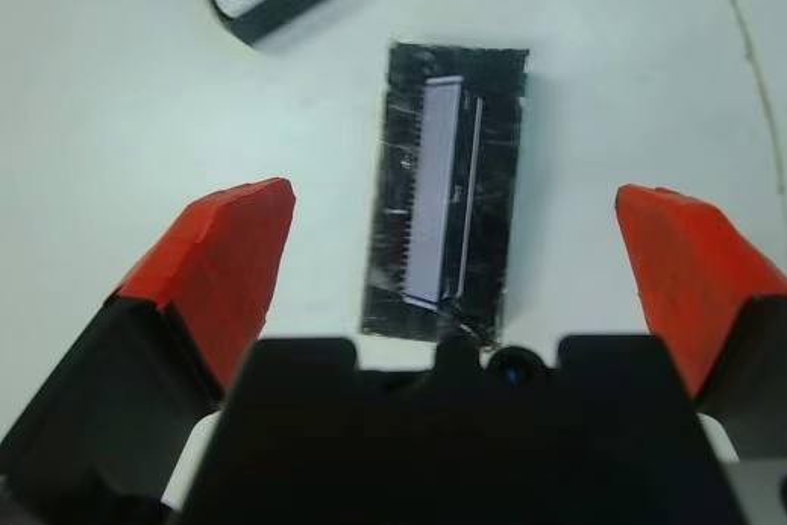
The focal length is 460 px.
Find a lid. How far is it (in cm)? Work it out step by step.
Location: (448, 196)
Edges: (430, 340), (458, 45)
Size in the image = sqrt((458 - 430)**2 + (340 - 45)**2) = 296 px
True size ~ 11.4 cm
Distance from the camera = focal length * true size / size in the image = 460 * 11.4 / 296 = 17.7 cm
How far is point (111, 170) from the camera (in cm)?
21.4
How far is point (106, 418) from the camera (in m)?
0.064
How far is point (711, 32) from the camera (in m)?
0.186
